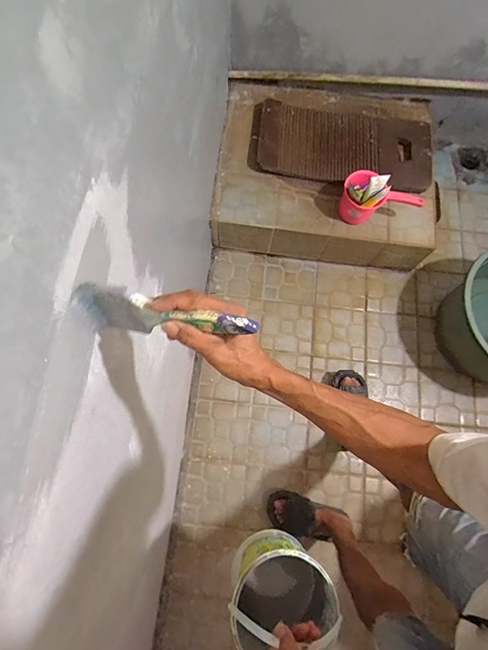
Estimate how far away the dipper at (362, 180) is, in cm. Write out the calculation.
Endpoints: (340, 218), (421, 196)
Actual size ≈ 28.1 cm
Size in pixels = √((421 - 340)² + (218 - 196)²) = 84 px
Focal length ≈ 360 px
Distance from the camera = focal length × actual size / size in pixels = 360 × 28.1 / 84 = 120.4 cm
